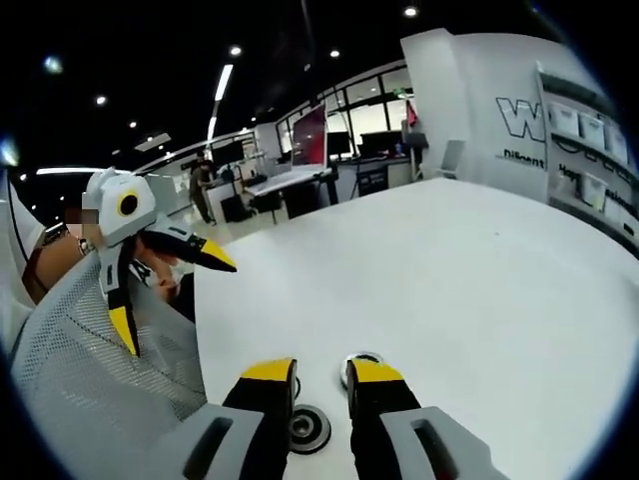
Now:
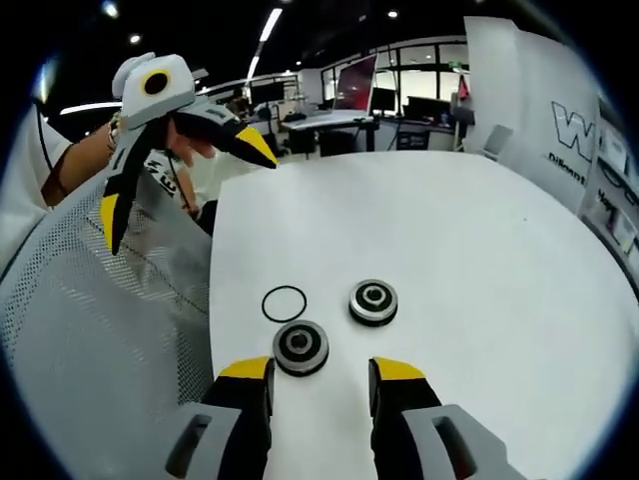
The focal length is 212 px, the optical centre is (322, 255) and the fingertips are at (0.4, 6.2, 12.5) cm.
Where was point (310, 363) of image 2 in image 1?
[314, 443]
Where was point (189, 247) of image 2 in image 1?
[174, 334]
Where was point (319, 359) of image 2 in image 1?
[323, 439]
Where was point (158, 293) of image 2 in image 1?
[154, 381]
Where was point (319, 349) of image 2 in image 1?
[320, 430]
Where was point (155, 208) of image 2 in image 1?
[134, 299]
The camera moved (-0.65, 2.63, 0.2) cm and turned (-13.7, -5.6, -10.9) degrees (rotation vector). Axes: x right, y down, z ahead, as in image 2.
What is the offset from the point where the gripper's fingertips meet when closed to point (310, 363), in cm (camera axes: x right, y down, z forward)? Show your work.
Match in image 1: (314, 443)
Lens distortion: too large to triangulate
Depth: about 13.6 cm
Right of the camera: about -0.8 cm
Down from the camera: about 7.6 cm
From the fingertips = (right, down, depth) - fingertips = (-0.8, 7.6, 13.6) - (0.4, 6.2, 12.5) = (-1.2, 1.4, 1.1) cm
Between the fingers? maybe
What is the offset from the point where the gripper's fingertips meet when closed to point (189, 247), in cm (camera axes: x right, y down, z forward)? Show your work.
Match in image 1: (174, 334)
Lens distortion: too large to triangulate
Depth: about 24.9 cm
Right of the camera: about -18.2 cm
Down from the camera: about -1.1 cm
From the fingertips = (right, down, depth) - fingertips = (-18.2, -1.1, 24.9) - (0.4, 6.2, 12.5) = (-18.6, -7.3, 12.4) cm
Between the fingers? no
